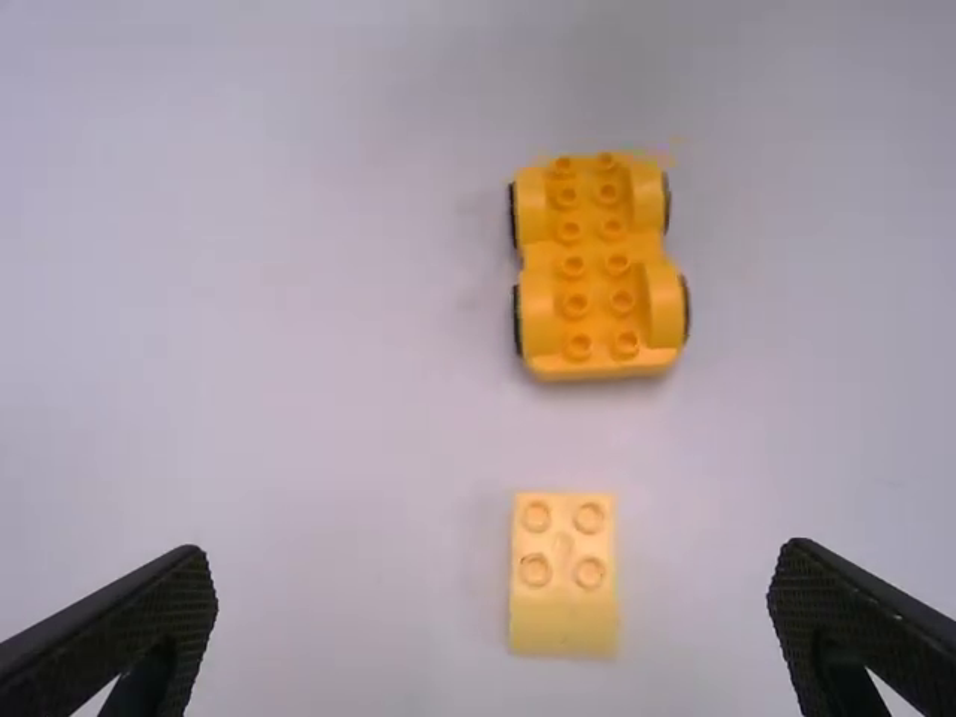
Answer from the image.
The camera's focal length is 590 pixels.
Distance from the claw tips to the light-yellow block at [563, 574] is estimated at 9cm.
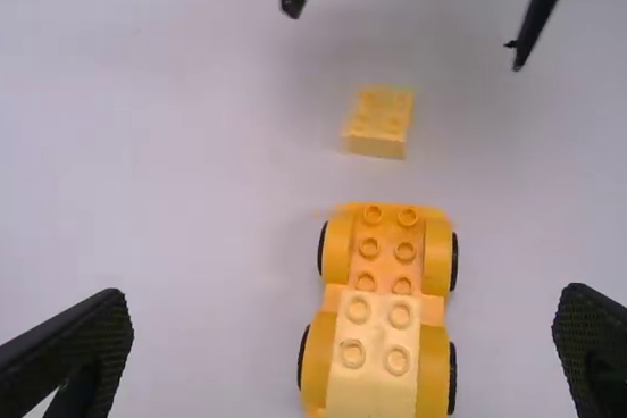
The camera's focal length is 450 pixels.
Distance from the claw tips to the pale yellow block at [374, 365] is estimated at 8cm.
